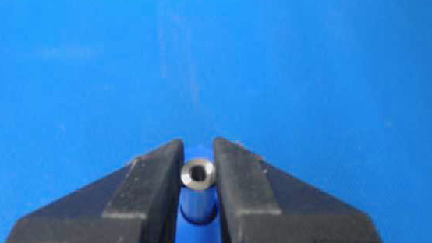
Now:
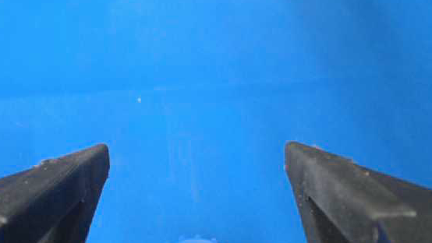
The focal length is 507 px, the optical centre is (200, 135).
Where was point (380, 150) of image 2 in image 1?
out of view
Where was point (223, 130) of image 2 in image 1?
[233, 14]
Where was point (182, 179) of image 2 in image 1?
[177, 75]
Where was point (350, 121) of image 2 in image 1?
[400, 9]
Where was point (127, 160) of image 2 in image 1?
[102, 48]
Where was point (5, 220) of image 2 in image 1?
on the gripper
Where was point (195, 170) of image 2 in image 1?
[195, 63]
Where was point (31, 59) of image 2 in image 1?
out of view
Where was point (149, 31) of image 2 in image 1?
out of view
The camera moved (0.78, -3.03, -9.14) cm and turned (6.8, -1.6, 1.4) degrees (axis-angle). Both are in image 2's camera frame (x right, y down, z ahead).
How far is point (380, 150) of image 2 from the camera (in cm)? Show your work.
Match in image 1: out of view, so can't triangulate
Estimated depth ~ 37.3 cm
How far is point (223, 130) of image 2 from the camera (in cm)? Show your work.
Match in image 1: (233, 14)
Lens distortion: small
Without the rotation = (233, 14) rotated by (-6.8, 1.6, -1.4) degrees = (244, 75)
Disparity in y = 75 - 130 = -55 px
Pixels from centre = 75 - 135 = -60 px
Depth = (focal length * move down - pixels from centre * move ahead) / disparity = (507 * (-3.03) - (-60) * (-9.14)) / (-55) = (-1536.21 - 548.4) / (-55) = -2084.61 / (-55) = 37.9 cm
